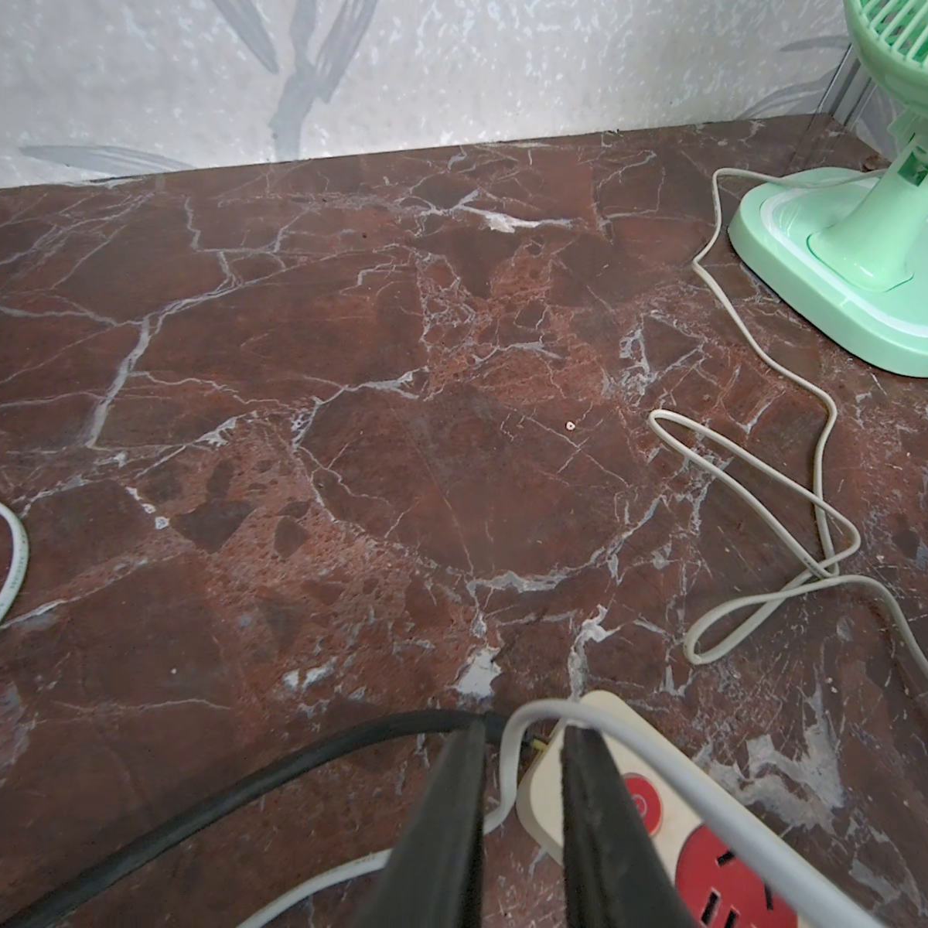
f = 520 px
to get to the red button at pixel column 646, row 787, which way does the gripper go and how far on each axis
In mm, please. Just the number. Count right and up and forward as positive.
[+38, -69, +39]
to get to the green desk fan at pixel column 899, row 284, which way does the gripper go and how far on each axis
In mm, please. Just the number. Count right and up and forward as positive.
[+266, +27, +317]
